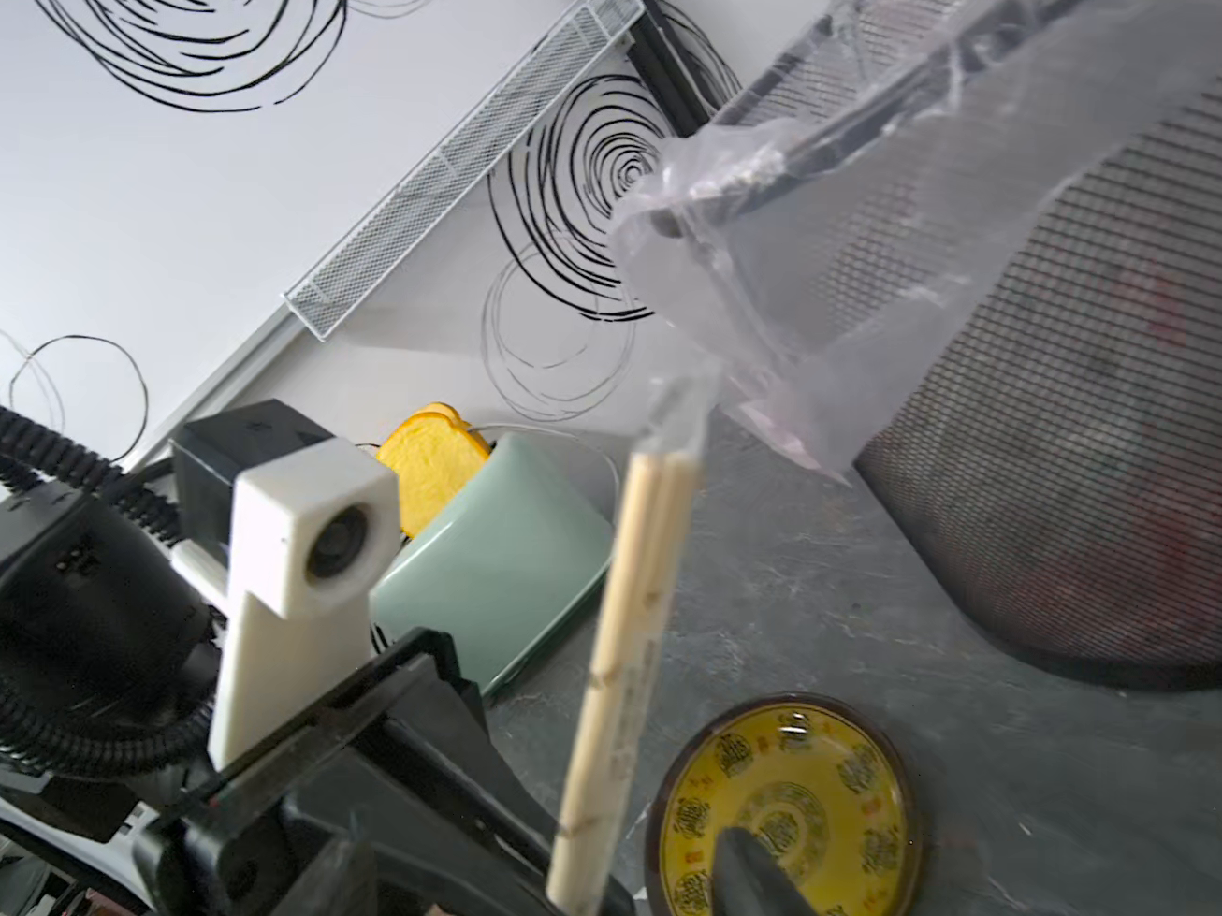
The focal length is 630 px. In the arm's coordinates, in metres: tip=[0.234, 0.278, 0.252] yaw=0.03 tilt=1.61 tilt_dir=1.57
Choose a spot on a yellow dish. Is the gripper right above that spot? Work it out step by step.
Yellow dish: pixel (786, 808)
Spot straight below the gripper: below the image
Gap right in the image ≈ -0.025 m
Gap up in the image ≈ 0.181 m
Image right, in the arm's axes = (cos(yaw), sin(yaw)) = (cos(0.03), sin(0.03)) = (1.000, 0.030)
Image up, in the arm's axes = (-sin(yaw), cos(yaw)) = (-0.030, 1.000)
Move = gap right * image right + gap up * image up = -0.025 * (1.000, 0.030) + 0.181 * (-0.030, 1.000) = (-0.030, 0.180) m
New position = tip + move = (0.234, 0.278) + (-0.030, 0.180) = (0.204, 0.458) m
Length of the move = sqrt((-0.030)^2 + 0.180^2) = 0.182 m
Lined up (within 0.02 m)? 0.182 >= 0.02, so no
